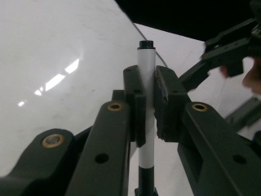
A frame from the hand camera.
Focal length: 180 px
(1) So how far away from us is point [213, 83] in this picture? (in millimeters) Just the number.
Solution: 349
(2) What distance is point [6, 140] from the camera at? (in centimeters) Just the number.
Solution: 16.1
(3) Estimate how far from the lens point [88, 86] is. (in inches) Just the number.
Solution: 8.6
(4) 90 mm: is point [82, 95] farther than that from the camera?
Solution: yes
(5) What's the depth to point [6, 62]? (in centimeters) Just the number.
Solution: 17.7
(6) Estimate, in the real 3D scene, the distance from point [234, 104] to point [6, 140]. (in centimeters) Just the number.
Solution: 34.2
